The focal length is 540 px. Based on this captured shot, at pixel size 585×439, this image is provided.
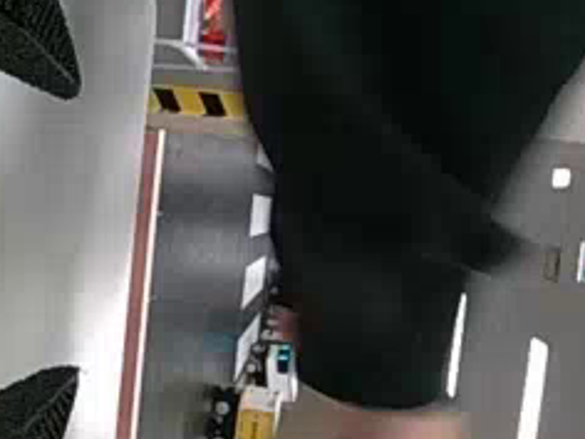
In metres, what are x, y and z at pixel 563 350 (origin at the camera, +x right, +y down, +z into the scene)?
(1.847, 0.896, 3.618)

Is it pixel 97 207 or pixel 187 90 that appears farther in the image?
pixel 187 90

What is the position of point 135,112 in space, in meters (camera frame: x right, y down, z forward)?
(-0.173, -0.117, 0.593)

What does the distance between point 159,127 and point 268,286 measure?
6.734 metres

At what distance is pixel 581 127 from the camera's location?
203.1 cm

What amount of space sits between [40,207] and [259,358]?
299.87 inches

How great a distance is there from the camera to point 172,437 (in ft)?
13.383

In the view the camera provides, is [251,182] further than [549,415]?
Yes

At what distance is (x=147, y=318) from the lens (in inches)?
127.10

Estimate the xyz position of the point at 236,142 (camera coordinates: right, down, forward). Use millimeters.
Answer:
(-556, -764, 5376)

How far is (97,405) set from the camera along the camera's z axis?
1.848 ft

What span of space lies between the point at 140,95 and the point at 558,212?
4003 mm

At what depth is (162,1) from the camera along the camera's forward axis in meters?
2.168

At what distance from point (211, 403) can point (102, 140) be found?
5.391m

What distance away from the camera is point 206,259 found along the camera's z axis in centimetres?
460.1

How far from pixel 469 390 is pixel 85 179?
5962mm

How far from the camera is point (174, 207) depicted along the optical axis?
3.523 metres

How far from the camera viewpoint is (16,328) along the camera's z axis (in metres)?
0.410

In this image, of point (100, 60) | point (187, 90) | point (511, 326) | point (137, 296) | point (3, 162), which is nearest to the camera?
point (3, 162)

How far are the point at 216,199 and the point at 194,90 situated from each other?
2605mm

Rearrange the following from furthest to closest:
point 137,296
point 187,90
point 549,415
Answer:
point 549,415, point 137,296, point 187,90

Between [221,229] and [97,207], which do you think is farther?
[221,229]

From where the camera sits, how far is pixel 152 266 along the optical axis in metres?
3.190
